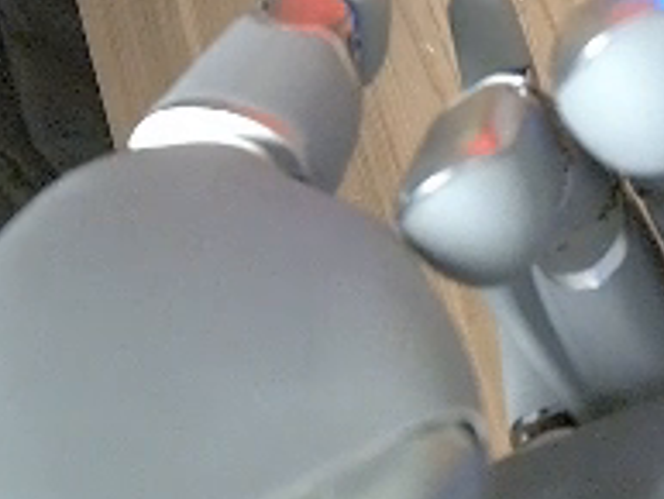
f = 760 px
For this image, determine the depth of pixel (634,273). 92 mm.
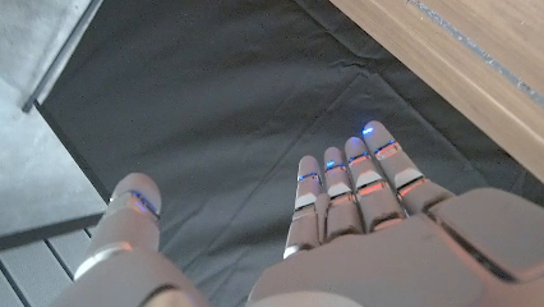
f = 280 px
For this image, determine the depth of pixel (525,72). 282 mm.
